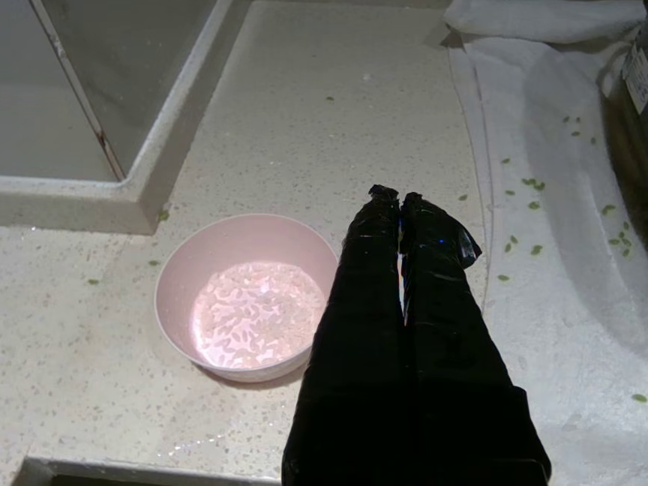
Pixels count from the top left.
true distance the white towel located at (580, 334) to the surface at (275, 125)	33.1 centimeters
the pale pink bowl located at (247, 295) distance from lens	36.1 centimeters
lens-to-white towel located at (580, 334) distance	33.1 centimeters
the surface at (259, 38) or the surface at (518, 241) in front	The surface at (518, 241)
